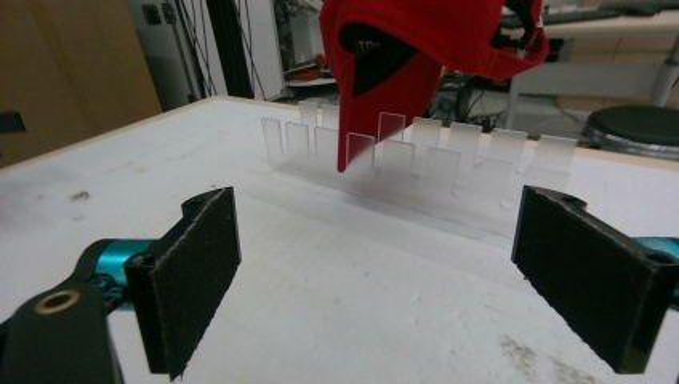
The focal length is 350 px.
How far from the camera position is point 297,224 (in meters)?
0.319

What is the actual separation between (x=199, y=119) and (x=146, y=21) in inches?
72.48

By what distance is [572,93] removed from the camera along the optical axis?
1.642 meters

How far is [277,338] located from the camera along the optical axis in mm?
217

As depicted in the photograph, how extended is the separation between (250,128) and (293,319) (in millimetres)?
385

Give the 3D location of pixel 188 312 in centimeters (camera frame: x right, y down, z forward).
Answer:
(-3.1, 2.5, 7.2)

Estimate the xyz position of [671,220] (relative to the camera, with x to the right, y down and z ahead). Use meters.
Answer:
(0.275, 0.022, 0.285)

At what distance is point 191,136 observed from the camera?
540 millimetres

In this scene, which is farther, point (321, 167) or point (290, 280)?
point (321, 167)

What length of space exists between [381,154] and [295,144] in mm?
104

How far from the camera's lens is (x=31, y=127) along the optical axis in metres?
1.475

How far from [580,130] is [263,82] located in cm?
184.4

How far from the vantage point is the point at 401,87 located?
1.022ft

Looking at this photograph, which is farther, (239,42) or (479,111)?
(479,111)

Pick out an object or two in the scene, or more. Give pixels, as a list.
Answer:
- brim [349, 112]

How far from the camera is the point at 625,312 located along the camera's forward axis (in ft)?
0.217

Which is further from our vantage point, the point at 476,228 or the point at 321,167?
the point at 321,167

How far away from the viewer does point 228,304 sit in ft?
0.799
